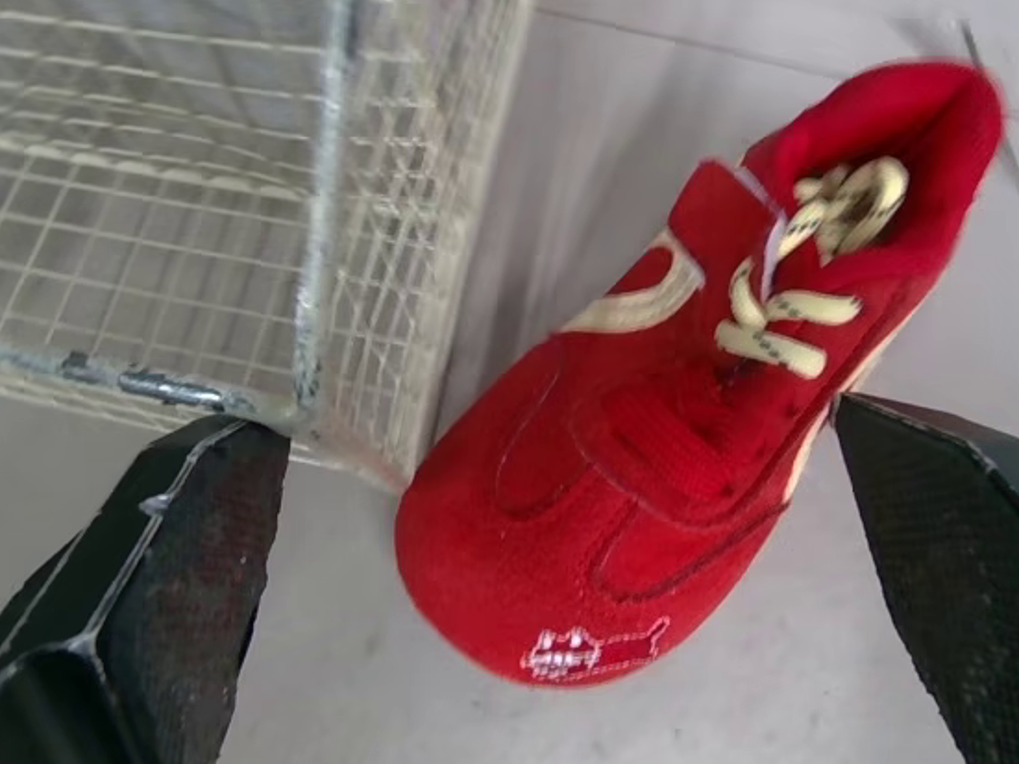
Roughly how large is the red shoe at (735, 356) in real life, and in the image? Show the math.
Physical size ≈ 16.5 cm
Edge pixels: (460, 648), (992, 86)
Apparent size = sqrt((992 - 460)^2 + (648 - 86)^2) = 774 px
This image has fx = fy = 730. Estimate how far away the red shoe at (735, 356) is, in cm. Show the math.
Distance = focal length * physical size / apparent size = 730 * 16.5 / 774 = 15.6 cm
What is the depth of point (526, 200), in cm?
20.2
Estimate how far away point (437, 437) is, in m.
0.180
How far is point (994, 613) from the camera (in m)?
0.068
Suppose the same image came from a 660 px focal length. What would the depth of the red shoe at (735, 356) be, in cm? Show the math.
Distance = focal length * physical size / apparent size = 660 * 16.5 / 774 = 14.1 cm
